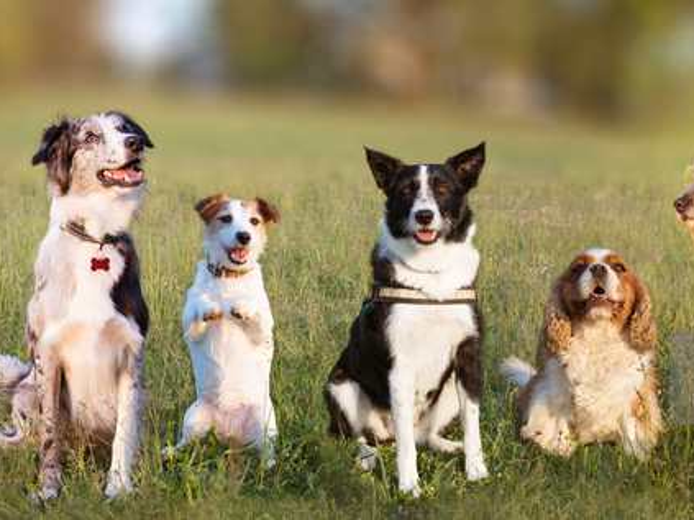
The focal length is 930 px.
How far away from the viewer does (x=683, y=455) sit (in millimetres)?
5140

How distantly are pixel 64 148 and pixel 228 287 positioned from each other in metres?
1.10

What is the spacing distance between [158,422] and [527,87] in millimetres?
3283

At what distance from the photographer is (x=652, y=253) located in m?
8.15

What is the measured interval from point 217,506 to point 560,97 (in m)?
2.52

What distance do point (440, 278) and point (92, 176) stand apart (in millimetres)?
1884

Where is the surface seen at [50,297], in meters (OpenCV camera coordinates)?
(-1.52, 0.19, 4.88)

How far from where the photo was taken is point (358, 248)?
8.29m

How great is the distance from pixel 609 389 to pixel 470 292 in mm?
1155

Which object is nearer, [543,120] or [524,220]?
[543,120]

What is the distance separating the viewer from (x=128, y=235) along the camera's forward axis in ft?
16.7

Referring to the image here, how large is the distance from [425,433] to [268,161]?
582 centimetres

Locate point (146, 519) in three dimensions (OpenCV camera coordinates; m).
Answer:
(-0.96, 1.25, 4.57)

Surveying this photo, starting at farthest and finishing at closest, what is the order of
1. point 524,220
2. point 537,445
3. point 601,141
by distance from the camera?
point 524,220 → point 537,445 → point 601,141

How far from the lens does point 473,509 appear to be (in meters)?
4.52

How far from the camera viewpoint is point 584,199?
973cm

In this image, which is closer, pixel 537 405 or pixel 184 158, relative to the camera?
pixel 537 405

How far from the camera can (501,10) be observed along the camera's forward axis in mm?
3387

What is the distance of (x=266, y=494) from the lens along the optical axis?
16.3 ft

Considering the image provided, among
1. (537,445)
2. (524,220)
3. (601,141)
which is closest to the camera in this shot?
(601,141)

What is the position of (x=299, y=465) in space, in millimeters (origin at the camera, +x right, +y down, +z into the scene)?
(-259, 1128, 5139)

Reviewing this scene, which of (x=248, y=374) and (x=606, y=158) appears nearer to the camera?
(x=606, y=158)

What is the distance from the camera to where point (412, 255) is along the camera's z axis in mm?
4972
